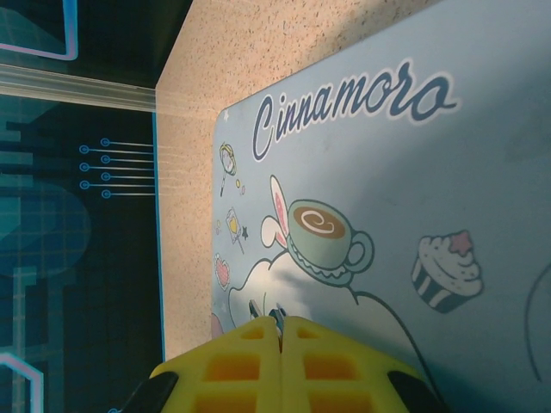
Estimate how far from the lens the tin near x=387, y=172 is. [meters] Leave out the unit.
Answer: 0.084
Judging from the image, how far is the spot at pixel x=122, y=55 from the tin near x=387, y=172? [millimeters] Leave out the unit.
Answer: 666
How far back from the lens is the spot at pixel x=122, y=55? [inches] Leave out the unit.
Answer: 23.9
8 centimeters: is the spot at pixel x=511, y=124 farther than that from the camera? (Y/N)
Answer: N
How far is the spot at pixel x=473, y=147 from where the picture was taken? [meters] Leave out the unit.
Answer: 0.068
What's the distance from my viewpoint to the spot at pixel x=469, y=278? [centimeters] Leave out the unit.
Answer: 6.8
